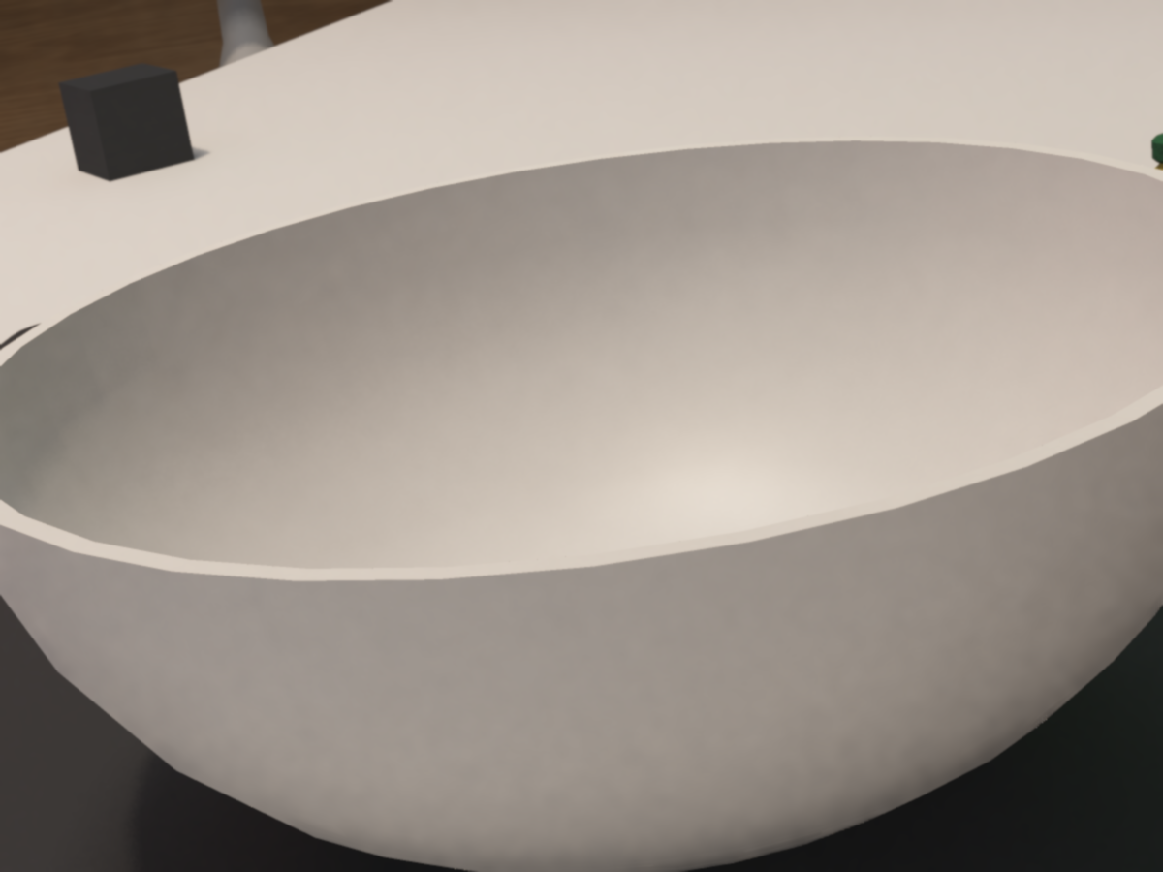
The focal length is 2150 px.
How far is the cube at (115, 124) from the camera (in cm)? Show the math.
True size ≈ 4.3 cm
Edge pixels: (70, 135), (183, 109)
Size in the image = √((183 − 70)² + (135 − 109)²) = 116 px
Depth = focal length × true size ÷ size in the image = 2150 × 4.3 ÷ 116 = 79.7 cm
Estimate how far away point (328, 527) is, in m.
0.36
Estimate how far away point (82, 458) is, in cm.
33.2
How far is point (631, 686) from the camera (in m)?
0.23
